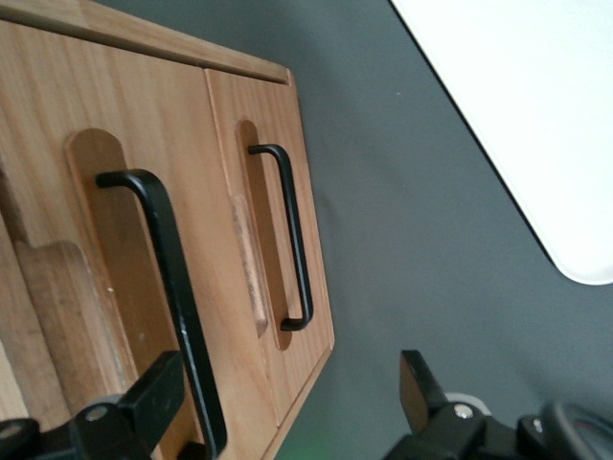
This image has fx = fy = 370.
For a straight-on approach to the black handle seen at column 141, row 181, shift the end effector 7 centimetres left and 7 centimetres up.
The gripper's remaining advance to be level with the black handle seen at column 141, row 181 is 2 centimetres.
